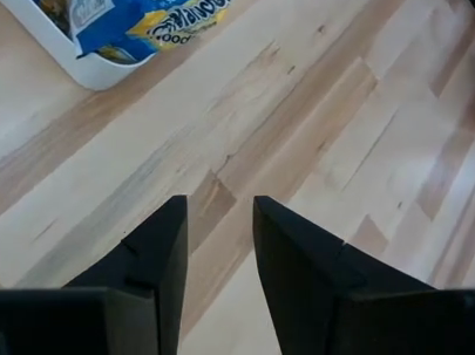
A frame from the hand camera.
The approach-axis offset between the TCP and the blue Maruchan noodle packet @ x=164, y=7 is 149 mm.
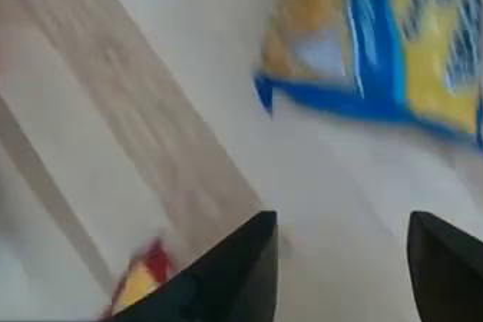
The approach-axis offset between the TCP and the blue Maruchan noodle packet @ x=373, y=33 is 109 mm.
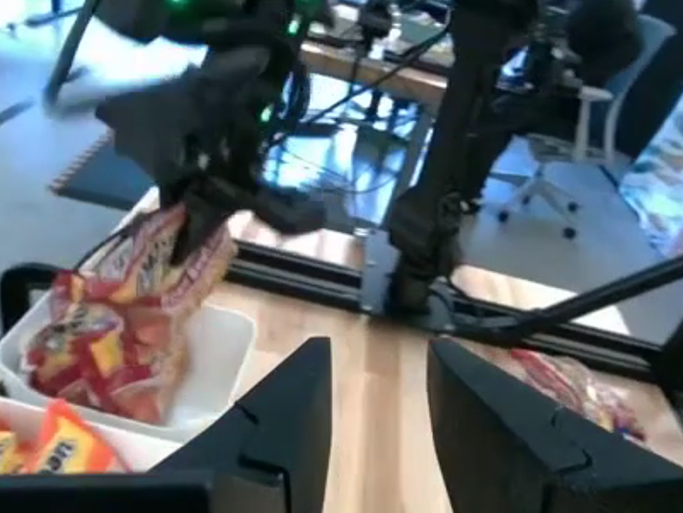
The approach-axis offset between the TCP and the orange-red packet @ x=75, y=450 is 219 mm.
